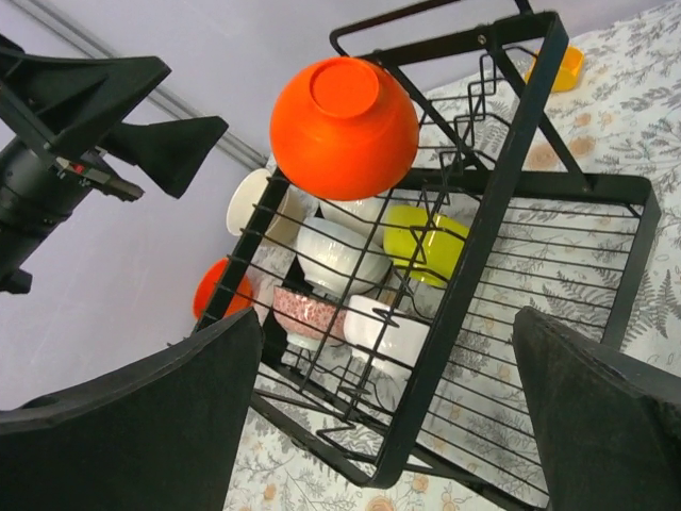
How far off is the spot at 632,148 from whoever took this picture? 437 millimetres from the camera.
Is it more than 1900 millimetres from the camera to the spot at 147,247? No.
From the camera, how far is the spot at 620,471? That's 75 millimetres.
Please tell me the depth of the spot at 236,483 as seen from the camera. 619 millimetres from the camera.
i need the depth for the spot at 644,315 The camera is 364 millimetres from the spot at 644,315.
